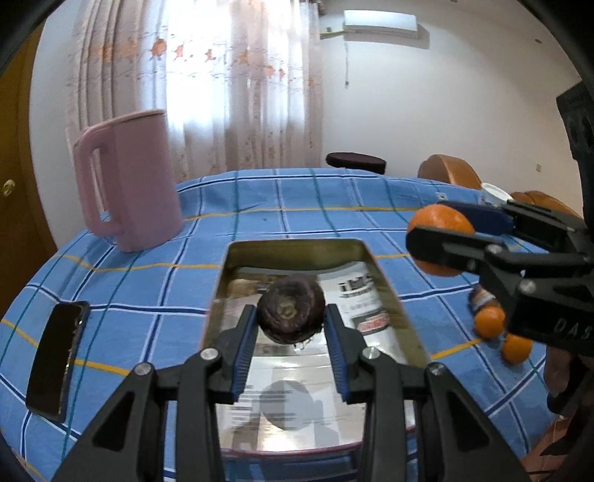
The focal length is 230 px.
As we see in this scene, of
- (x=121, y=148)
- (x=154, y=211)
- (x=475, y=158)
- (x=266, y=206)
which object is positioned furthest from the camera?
(x=475, y=158)

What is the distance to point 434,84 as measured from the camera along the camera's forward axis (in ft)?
5.025

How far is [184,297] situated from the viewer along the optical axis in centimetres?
22.1

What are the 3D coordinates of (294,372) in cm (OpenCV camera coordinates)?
(0.3, 9.2, 15.9)

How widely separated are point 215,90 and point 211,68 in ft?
0.492

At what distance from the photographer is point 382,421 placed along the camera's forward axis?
0.046 metres

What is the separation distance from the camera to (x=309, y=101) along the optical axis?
1910 mm

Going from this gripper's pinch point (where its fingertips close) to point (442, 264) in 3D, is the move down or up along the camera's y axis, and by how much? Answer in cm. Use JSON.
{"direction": "up", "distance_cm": 3.0}

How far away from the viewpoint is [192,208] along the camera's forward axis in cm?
41.0

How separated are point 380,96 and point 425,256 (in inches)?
104.08

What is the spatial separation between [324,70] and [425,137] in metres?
1.349

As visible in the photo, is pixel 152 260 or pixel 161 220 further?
pixel 161 220

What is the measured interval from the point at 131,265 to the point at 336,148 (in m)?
2.584

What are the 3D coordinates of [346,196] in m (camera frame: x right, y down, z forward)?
(0.110, -0.113, 0.429)

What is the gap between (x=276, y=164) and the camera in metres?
1.741

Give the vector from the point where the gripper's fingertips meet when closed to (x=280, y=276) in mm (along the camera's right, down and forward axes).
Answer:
(-11, -9, 124)

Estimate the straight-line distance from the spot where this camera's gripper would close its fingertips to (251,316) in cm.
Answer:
3.1

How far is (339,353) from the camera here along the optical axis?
0.083 m

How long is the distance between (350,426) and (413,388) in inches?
3.69

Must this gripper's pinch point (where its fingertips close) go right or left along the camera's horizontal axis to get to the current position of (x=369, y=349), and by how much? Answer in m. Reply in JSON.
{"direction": "right", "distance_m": 0.030}

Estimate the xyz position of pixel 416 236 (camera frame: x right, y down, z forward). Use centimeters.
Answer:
(6.3, -0.8, 10.0)

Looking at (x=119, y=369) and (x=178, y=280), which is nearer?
(x=119, y=369)

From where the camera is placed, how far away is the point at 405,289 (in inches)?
9.39

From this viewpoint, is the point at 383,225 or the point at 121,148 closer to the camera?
the point at 121,148

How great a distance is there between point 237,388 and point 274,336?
0.042 m

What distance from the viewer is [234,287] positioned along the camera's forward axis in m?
0.237

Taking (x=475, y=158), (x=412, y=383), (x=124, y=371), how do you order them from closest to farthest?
(x=412, y=383)
(x=124, y=371)
(x=475, y=158)
